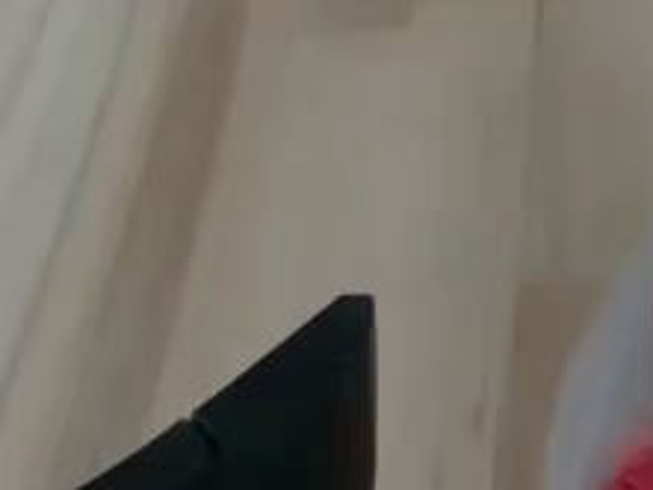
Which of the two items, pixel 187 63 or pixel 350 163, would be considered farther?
pixel 187 63

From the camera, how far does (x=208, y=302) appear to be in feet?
1.08

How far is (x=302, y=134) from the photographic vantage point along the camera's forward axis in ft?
1.16

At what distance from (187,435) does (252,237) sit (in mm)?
264

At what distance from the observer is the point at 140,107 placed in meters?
0.38

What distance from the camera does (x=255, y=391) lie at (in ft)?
0.27

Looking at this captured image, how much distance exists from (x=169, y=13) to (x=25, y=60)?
6.1 cm

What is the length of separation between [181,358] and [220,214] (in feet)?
0.18

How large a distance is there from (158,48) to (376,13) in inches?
3.50

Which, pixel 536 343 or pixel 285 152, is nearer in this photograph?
pixel 536 343

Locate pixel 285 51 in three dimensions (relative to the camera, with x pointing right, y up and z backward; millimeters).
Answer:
(-16, 76, -375)

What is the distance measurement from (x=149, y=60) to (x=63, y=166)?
2.17 inches

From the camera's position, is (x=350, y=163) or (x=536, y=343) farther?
(x=350, y=163)

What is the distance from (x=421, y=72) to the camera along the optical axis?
1.173 ft

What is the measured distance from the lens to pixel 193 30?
0.39 metres

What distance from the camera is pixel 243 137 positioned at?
1.177ft

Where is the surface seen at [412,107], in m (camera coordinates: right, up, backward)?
(0.032, 0.051, -0.351)

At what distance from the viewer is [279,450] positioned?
71 millimetres

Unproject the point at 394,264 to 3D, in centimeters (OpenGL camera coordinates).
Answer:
(2.3, -0.6, -32.1)

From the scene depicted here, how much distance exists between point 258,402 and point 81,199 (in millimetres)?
293

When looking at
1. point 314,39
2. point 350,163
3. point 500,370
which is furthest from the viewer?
point 314,39

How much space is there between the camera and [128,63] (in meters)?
0.39

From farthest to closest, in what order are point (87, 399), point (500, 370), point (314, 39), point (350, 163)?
point (314, 39)
point (350, 163)
point (87, 399)
point (500, 370)
